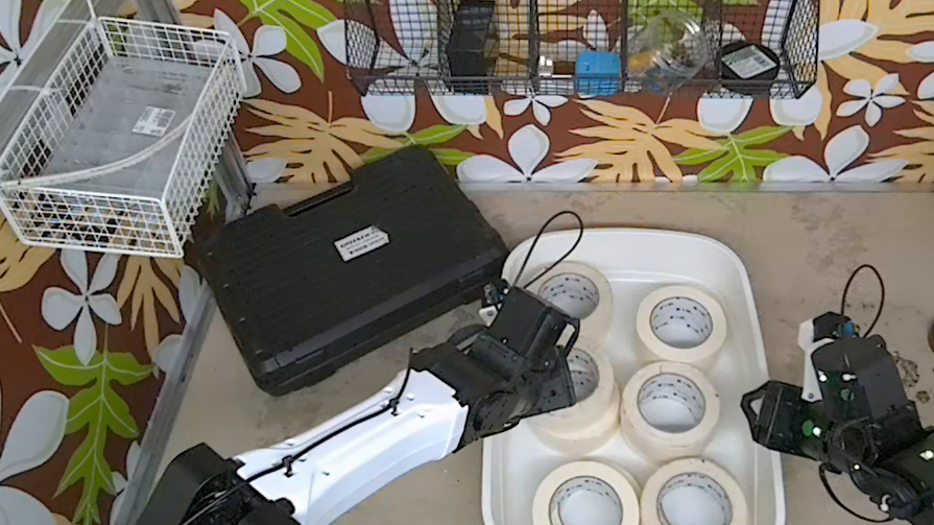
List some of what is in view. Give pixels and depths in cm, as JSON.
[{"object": "white plastic storage tray", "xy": [663, 464], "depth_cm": 86.8}, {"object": "black plastic tool case", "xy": [332, 273], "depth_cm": 105.1}, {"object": "blue box in basket", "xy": [599, 71], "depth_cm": 96.9}]
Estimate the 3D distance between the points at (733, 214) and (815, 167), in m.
0.174
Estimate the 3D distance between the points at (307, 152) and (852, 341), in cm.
90.8
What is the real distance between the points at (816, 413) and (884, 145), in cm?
65.1
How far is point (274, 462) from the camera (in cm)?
48.3
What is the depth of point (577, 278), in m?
1.039
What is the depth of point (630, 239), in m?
1.053
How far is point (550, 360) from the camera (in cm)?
80.0
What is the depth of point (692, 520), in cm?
88.4
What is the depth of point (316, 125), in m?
1.189
